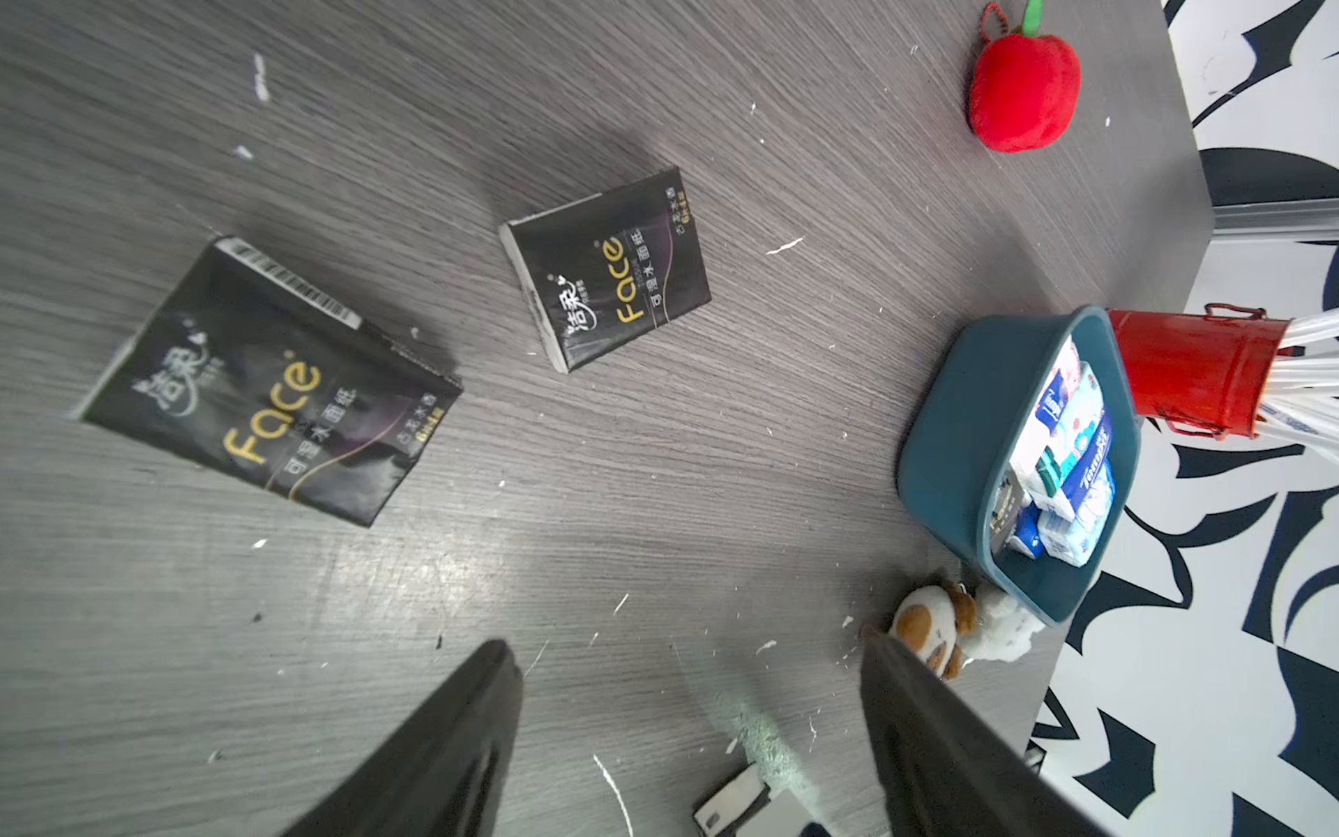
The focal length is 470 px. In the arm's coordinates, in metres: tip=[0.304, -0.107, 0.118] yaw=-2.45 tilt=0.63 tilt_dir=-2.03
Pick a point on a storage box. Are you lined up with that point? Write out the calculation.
Storage box: pixel (955, 434)
Where the gripper would land if it went straight down: (532, 493)
Offset right in the picture ≈ 0.237 m
Offset up in the picture ≈ -0.008 m, after correcting for the viewing angle (in raw pixels, the point is above the landing spot)
Picture right, in the arm's axes = (cos(yaw), sin(yaw)) = (cos(-2.45), sin(-2.45)) = (-0.770, -0.638)
Picture up, in the arm's axes = (-sin(yaw), cos(yaw)) = (0.638, -0.770)
Move = offset right × picture right + offset up × picture up = 0.237 × (-0.770, -0.638) + (-0.008) × (0.638, -0.770) = (-0.188, -0.145) m
Target = tip + move = (0.304, -0.107) + (-0.188, -0.145) = (0.116, -0.252) m
Length of the move = √((-0.188)² + (-0.145)²) = 0.237 m
Lined up (within 0.02 m)? 0.237 ≥ 0.02, so no
